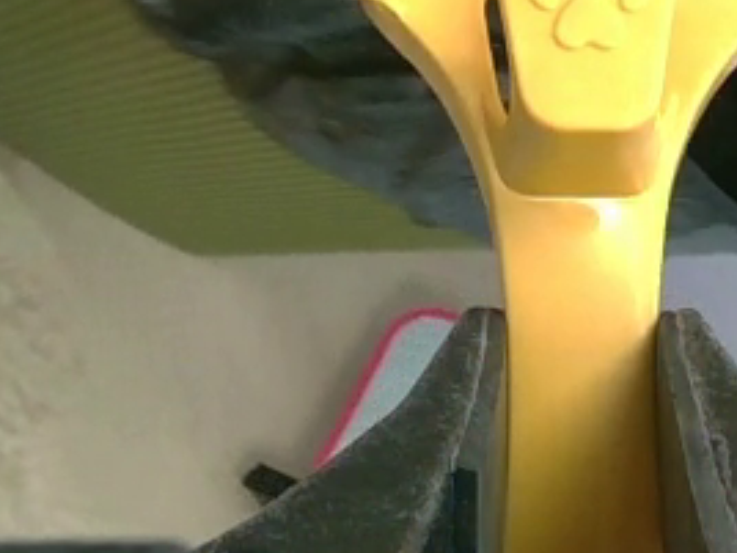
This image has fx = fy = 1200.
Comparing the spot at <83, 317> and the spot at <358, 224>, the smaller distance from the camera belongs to the spot at <358, 224>.
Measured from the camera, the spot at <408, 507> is 86 mm away.
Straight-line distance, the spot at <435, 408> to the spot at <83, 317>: 443 mm.
